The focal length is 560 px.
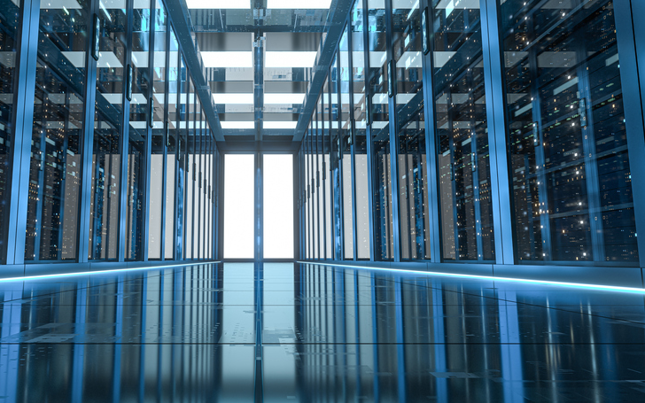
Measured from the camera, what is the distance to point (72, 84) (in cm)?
702

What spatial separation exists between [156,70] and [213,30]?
244 centimetres

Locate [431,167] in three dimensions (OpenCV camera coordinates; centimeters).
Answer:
(144, -47, 779)

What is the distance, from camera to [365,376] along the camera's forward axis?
3.21 feet

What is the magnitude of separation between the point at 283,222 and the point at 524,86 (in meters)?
21.7

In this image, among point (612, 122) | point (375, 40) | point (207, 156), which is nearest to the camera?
point (612, 122)

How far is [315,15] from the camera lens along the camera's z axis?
1363 centimetres

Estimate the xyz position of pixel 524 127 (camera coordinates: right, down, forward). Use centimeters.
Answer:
(187, -72, 550)

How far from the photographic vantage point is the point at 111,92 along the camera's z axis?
8.67 m

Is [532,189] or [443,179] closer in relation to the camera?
[532,189]

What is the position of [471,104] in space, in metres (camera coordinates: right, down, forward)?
(1.65, -1.10, 6.50)

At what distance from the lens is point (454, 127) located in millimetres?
7107

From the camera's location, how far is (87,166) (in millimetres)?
7545

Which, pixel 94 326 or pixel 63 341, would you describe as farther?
pixel 94 326

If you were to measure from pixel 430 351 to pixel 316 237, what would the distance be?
1975 centimetres

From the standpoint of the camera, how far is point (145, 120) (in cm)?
1162

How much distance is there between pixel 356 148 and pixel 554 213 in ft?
29.6

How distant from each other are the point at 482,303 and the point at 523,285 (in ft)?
6.72

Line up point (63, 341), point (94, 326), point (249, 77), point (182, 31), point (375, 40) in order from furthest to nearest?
point (249, 77) → point (182, 31) → point (375, 40) → point (94, 326) → point (63, 341)

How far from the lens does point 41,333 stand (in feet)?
4.73

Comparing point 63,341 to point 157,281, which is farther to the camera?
point 157,281

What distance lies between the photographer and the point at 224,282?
455 centimetres

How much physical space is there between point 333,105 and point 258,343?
15.5 meters
